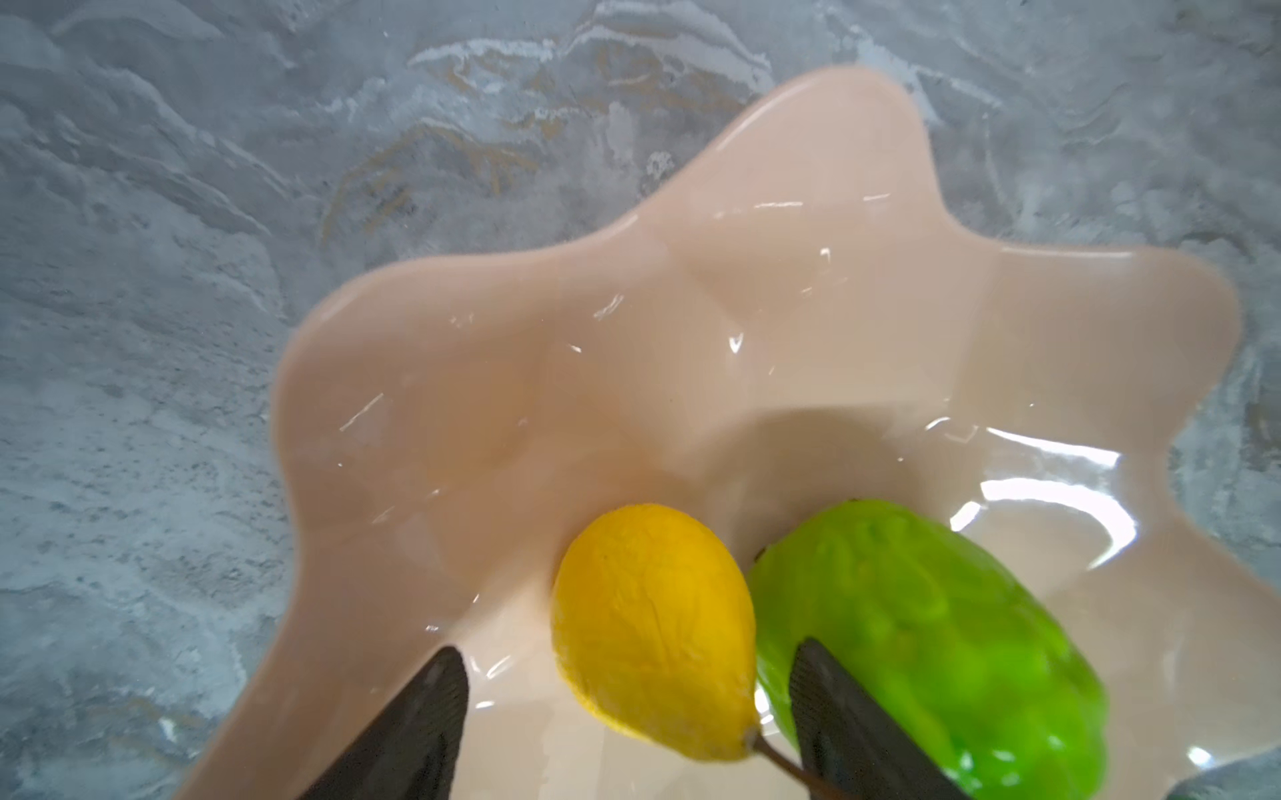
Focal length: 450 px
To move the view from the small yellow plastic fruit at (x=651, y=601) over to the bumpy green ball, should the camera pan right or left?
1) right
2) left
1) right
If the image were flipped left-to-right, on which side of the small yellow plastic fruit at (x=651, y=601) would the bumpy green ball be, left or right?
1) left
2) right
1) left
